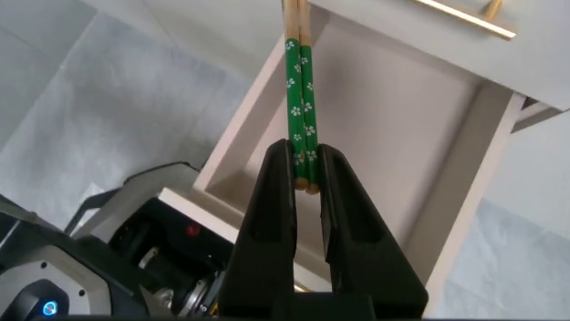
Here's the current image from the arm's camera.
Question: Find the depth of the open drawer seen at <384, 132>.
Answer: 568 millimetres

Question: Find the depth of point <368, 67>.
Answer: 592 millimetres

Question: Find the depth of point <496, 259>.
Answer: 870 millimetres

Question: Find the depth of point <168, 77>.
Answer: 1049 millimetres

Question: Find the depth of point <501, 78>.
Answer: 404 millimetres

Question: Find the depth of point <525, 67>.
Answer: 365 millimetres

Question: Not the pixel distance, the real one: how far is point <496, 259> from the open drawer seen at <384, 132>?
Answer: 624 millimetres

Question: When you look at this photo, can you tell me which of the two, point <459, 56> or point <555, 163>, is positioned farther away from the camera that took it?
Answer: point <555, 163>

